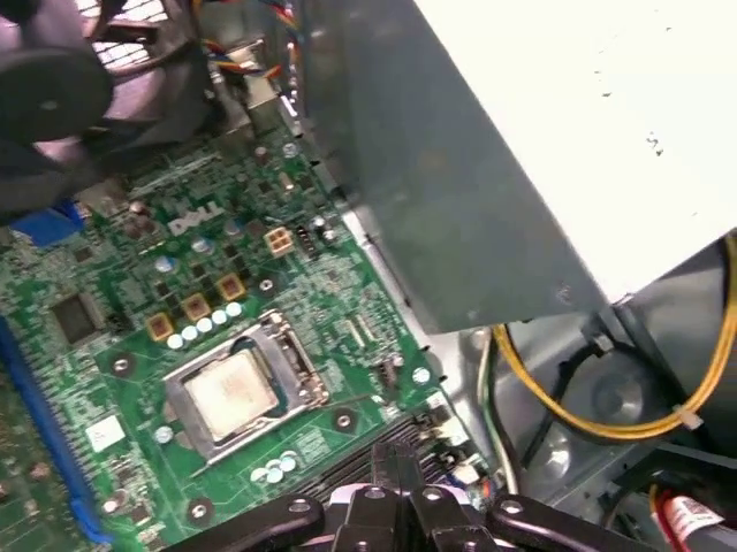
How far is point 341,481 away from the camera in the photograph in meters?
0.211

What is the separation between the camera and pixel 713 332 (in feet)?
0.642

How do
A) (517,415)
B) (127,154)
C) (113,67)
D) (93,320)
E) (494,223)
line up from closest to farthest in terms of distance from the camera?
(494,223) < (113,67) < (127,154) < (93,320) < (517,415)

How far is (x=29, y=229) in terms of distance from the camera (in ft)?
0.650

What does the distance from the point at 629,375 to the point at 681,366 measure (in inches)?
1.15

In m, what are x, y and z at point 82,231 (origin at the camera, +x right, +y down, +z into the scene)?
(-0.138, -0.024, 0.217)

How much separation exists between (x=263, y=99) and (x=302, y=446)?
0.164 meters

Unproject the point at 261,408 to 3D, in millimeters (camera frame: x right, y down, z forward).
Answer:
(-49, 59, 209)

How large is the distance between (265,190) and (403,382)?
119mm

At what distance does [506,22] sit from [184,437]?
7.94 inches

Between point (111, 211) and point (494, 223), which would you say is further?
point (111, 211)

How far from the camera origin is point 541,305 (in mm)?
116

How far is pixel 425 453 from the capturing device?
0.214 metres

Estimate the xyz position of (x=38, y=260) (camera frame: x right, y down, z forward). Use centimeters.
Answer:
(-15.6, -1.0, 21.2)

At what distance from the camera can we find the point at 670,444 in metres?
0.231

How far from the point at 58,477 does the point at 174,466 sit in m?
0.045

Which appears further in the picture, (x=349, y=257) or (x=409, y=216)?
(x=349, y=257)

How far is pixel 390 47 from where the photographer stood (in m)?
0.117

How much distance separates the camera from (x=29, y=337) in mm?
207

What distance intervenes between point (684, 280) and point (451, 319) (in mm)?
105

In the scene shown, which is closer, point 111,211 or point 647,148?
point 647,148

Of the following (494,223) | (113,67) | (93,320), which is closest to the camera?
(494,223)

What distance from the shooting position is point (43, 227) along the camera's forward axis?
20.2 cm
